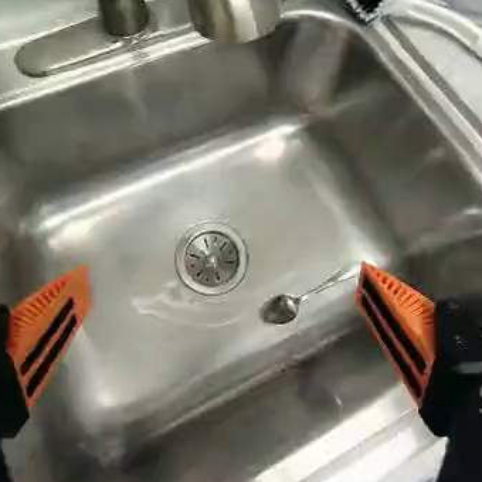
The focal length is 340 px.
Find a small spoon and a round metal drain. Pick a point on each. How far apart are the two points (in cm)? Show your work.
Small spoon: pixel (281, 308), depth ≈ 47.5 cm
Round metal drain: pixel (211, 257), depth ≈ 50.4 cm
Difference across the image ≈ 11.8 cm
Depth difference = 50.4 − 47.5 = 2.9 cm
Total distance = √(difference across the image² + depth difference²) = √(11.8² + 2.9²) = 12.2 cm
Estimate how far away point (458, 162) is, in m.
0.370
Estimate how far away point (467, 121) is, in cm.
37.9
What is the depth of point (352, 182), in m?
0.541
